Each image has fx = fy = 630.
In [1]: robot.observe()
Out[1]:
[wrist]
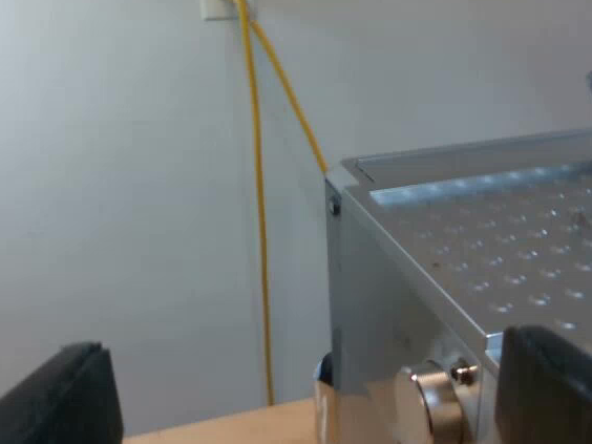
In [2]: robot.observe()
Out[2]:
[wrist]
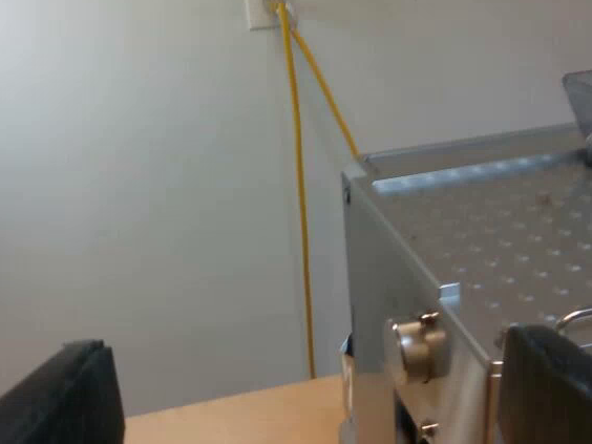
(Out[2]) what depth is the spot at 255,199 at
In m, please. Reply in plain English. The spot at 255,199 sits about 1.177 m away.
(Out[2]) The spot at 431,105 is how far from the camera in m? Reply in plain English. Depth: 1.197 m.
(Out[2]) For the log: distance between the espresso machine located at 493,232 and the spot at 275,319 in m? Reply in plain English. It's about 0.956 m.
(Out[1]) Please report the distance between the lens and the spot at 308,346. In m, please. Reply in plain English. Roughly 1.258 m.
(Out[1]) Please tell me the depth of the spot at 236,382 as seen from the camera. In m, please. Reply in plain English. The spot at 236,382 sits about 1.239 m away.
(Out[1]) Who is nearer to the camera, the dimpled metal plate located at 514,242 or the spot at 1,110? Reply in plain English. The dimpled metal plate located at 514,242, it seems.
